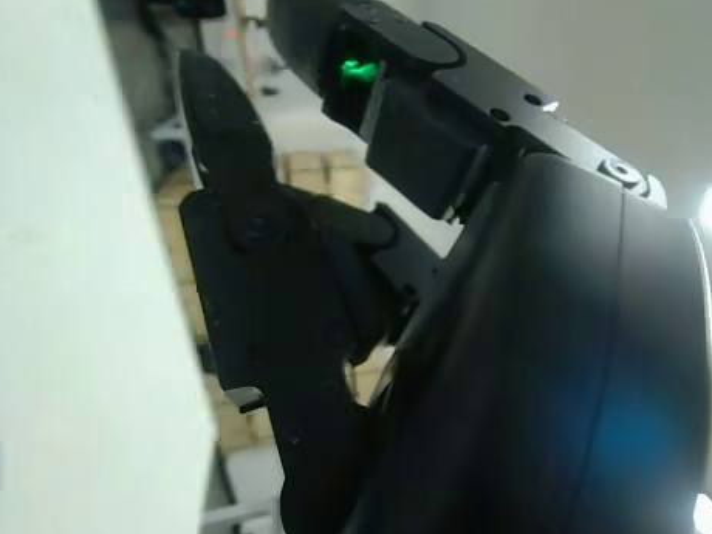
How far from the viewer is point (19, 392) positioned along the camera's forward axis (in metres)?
0.291

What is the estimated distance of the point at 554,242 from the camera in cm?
6.4

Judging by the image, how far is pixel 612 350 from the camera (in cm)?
5.8

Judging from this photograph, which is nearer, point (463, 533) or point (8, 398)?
point (463, 533)

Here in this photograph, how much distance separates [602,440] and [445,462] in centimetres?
1.9

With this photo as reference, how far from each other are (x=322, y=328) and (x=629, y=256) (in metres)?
0.048

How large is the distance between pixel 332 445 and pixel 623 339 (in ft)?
0.146

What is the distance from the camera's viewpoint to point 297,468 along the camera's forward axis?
71mm

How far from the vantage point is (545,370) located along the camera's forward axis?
56mm

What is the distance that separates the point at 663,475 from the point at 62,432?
374 mm

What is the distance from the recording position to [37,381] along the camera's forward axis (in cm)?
31.0

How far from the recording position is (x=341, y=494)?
71 millimetres

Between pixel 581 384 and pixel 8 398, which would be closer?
pixel 581 384

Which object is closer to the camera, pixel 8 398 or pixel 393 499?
pixel 393 499

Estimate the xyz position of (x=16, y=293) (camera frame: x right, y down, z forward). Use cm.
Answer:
(-20.9, 1.6, 29.8)

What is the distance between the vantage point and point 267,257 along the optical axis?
79mm

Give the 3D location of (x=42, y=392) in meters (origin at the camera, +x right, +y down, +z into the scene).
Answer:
(-0.203, 0.081, 0.314)

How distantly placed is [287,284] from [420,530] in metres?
0.042

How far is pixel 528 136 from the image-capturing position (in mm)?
89

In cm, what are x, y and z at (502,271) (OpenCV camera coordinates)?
(2.0, 0.1, 6.2)
